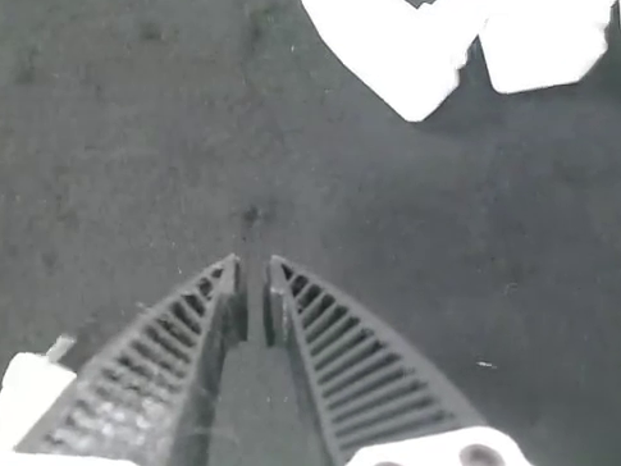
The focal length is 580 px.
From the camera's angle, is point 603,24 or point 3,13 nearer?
point 603,24

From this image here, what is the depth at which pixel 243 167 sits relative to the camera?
0.19 metres

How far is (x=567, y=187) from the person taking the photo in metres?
0.18

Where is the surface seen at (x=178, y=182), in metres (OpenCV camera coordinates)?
(-0.044, -0.017, 0.193)

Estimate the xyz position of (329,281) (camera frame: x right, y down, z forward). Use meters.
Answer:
(0.006, 0.015, 0.182)

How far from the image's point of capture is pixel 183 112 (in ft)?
0.66

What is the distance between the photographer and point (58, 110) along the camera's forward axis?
204mm

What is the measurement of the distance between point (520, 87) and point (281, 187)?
0.279 feet

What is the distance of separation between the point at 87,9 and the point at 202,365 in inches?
6.57

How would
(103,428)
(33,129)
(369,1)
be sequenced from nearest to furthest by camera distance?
(103,428), (369,1), (33,129)

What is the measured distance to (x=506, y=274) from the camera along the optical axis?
178 millimetres

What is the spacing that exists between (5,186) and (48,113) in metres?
0.03

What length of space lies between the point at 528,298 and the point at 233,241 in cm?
9.1

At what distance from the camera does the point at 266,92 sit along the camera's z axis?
19.9 centimetres

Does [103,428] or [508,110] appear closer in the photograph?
[103,428]

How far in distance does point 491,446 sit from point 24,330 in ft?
0.51

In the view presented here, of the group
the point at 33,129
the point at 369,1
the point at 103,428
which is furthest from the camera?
the point at 33,129

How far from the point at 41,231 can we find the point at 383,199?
114mm

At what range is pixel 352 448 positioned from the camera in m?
0.09

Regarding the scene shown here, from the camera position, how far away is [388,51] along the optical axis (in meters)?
0.18

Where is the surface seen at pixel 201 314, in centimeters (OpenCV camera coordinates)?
(-2.2, 1.6, 11.5)

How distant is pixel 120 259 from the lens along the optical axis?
188mm

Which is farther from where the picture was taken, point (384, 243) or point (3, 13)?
point (3, 13)
